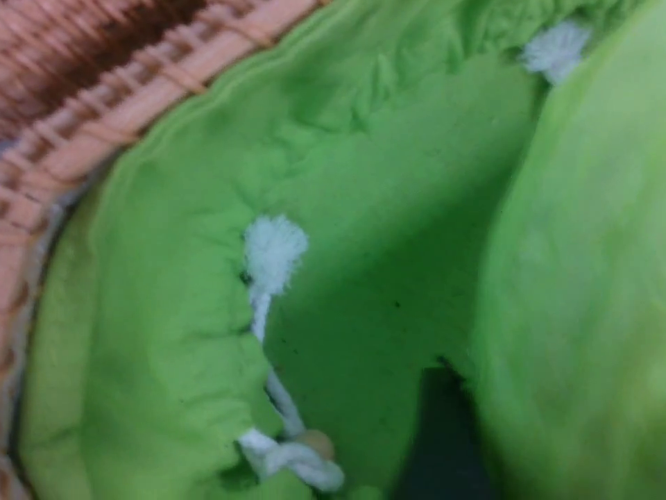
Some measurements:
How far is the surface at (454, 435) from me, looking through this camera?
Its depth is about 3.4in.
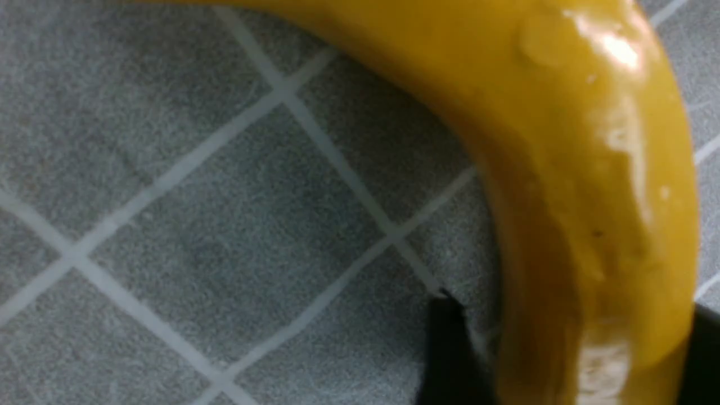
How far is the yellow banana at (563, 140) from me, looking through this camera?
Its depth is about 3.1in.
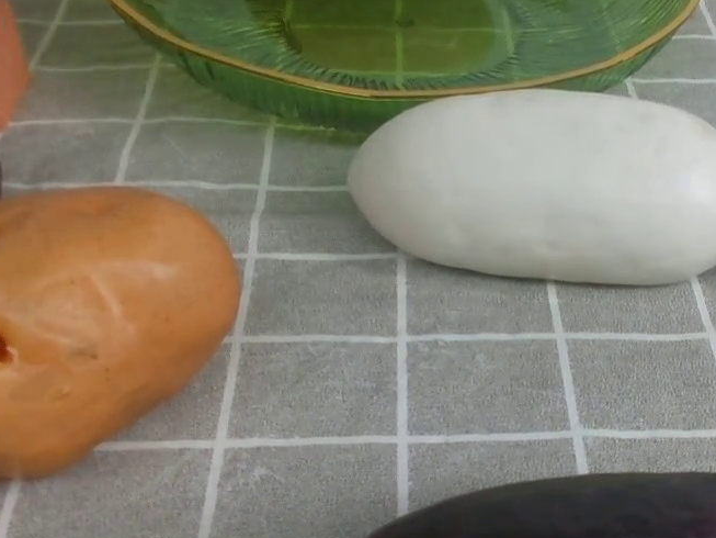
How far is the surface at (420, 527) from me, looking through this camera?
Its depth is about 7.9in.
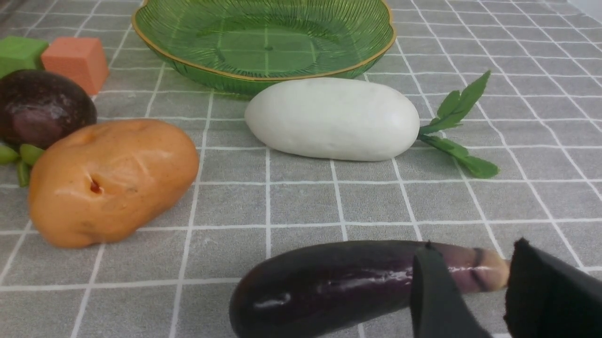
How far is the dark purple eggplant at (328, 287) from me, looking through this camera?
Its depth is about 7.6in.
